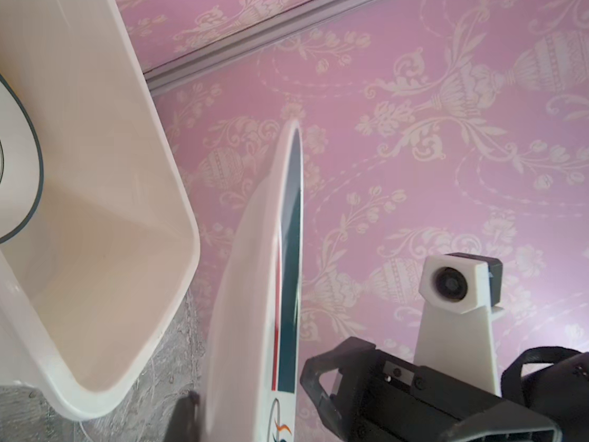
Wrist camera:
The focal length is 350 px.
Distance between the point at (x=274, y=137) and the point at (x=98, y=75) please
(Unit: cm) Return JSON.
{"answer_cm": 41.1}
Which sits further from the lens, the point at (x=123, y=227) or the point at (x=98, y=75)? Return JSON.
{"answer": "point at (x=123, y=227)"}
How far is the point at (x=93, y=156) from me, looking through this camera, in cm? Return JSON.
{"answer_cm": 35.3}
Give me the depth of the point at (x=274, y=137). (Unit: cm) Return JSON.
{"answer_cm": 70.1}
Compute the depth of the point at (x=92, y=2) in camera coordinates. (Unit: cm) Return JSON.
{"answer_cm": 29.0}
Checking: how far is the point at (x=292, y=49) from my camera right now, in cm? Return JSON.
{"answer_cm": 66.8}
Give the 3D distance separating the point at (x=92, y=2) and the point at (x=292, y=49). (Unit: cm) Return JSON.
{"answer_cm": 43.2}
